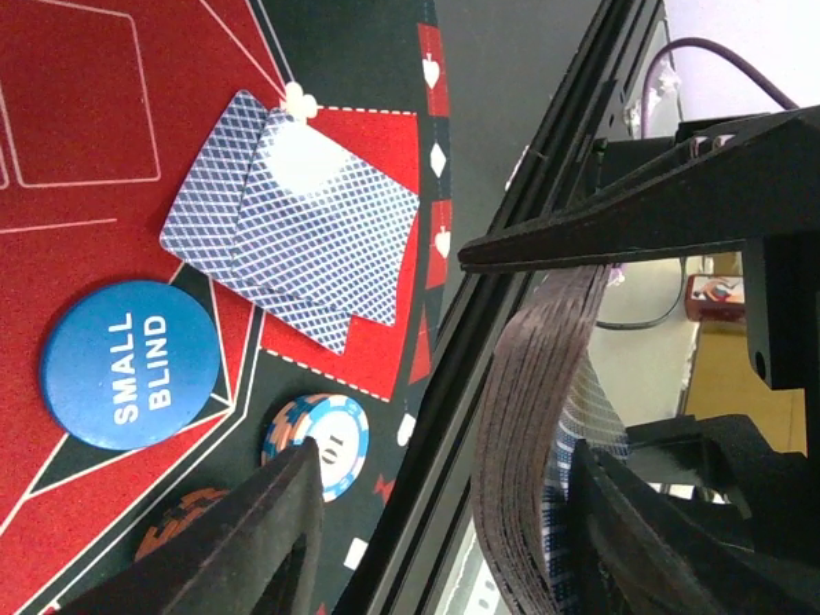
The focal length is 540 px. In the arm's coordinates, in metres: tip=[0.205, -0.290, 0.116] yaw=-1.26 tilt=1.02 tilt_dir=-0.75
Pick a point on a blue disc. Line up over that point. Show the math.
Blue disc: pixel (130, 366)
Going straight down, the gripper lands at: (446, 474)
Offset right in the picture ≈ -0.007 m
Offset up in the picture ≈ 0.010 m
Picture right, in the arm's axes = (cos(yaw), sin(yaw)) = (cos(-1.26), sin(-1.26)) = (0.306, -0.952)
Picture up, in the arm's axes = (-sin(yaw), cos(yaw)) = (0.952, 0.306)
Move = offset right * picture right + offset up * picture up = -0.007 * (0.306, -0.952) + 0.010 * (0.952, 0.306) = (0.007, 0.010) m
Target = tip + move = (0.205, -0.290) + (0.007, 0.010) = (0.212, -0.280) m
Length of the move = sqrt(0.007^2 + 0.010^2) = 0.012 m
Lined up before the move (within 0.02 m)? 0.012 < 0.02, so yes
